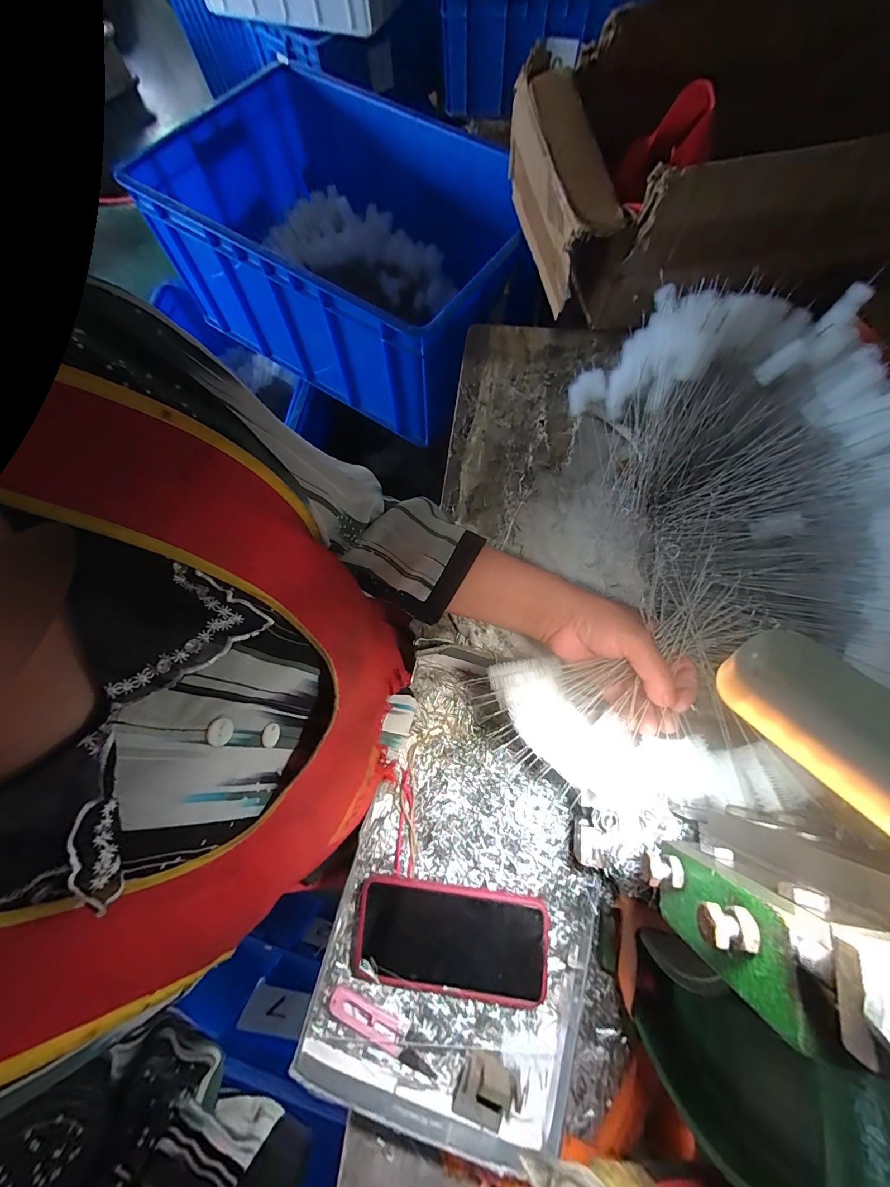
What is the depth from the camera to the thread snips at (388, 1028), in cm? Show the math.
Edge pixels: (327, 1006), (436, 1073)
True size parallel to the image plane ~ 10.8 cm
Apparent size = sqrt((436 - 327)**2 + (1073 - 1006)**2) = 128 px
Focal length ~ 410 px
Depth = focal length * true size / apparent size = 410 * 10.8 / 128 = 34.6 cm
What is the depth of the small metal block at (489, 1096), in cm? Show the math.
Edge pixels: (499, 1056), (475, 1123)
True size parallel to the image plane ~ 5.6 cm
Apparent size = sqrt((499 - 475)**2 + (1123 - 1056)**2) = 71 px
Depth = focal length * true size / apparent size = 410 * 5.6 / 71 = 32.3 cm
